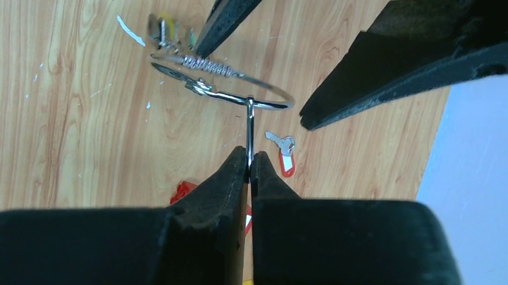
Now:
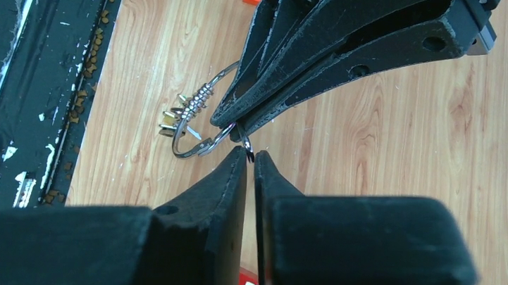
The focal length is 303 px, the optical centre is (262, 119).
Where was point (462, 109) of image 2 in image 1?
hidden
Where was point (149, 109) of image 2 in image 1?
[68, 0]
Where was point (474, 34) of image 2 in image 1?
moved
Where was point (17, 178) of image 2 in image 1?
out of view
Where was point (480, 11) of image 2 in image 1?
moved
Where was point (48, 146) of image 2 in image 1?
out of view
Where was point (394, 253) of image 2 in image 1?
on the gripper
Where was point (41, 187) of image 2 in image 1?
out of view
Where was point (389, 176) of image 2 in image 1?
hidden
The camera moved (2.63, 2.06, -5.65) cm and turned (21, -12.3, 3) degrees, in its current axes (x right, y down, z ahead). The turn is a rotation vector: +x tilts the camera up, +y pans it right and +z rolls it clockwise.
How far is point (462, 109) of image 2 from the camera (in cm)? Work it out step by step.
Same point in image 1: hidden, so can't triangulate
Depth ≈ 52.2 cm
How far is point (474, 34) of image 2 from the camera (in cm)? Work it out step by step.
Same point in image 1: it moved, so can't triangulate
Depth ≈ 11.0 cm
